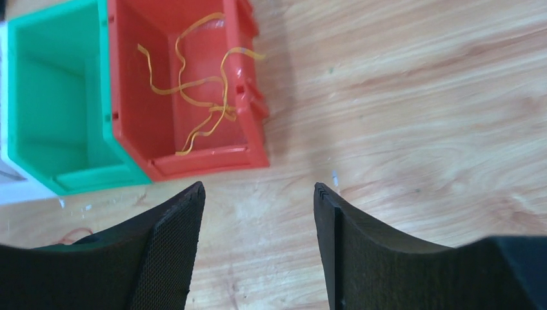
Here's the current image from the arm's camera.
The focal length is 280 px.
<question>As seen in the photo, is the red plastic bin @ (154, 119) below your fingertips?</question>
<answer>No.</answer>
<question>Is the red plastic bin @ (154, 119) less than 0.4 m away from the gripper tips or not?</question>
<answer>Yes.</answer>
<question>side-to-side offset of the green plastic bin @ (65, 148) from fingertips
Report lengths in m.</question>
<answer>Left 0.222 m.</answer>
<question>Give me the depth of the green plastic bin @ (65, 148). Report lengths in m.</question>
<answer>~0.304 m.</answer>
